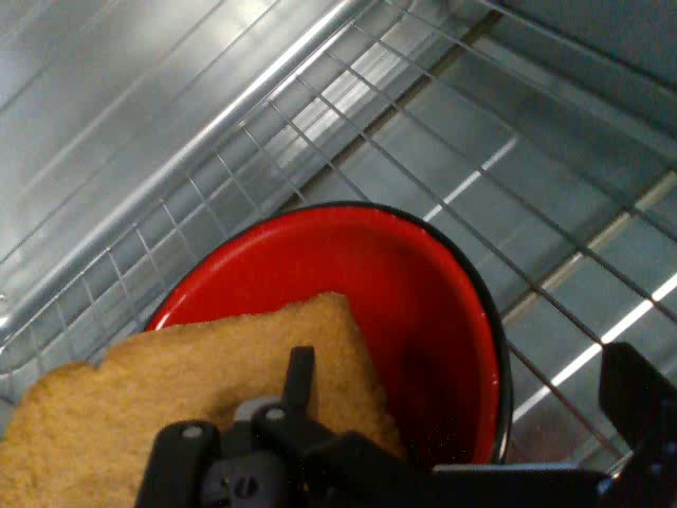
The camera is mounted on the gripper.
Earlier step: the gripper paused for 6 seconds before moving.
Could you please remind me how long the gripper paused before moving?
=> The gripper paused for 6 seconds.
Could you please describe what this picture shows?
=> A black robotic gripper is at a slice of bread that rests partly over a red bowl with a black rim, on a metal wire rack.
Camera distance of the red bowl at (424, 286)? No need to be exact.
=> About 216 millimetres
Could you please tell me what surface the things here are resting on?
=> A metal wire rack
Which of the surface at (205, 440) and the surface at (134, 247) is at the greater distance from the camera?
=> The surface at (134, 247)
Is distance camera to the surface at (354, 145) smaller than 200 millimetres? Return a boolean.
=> False
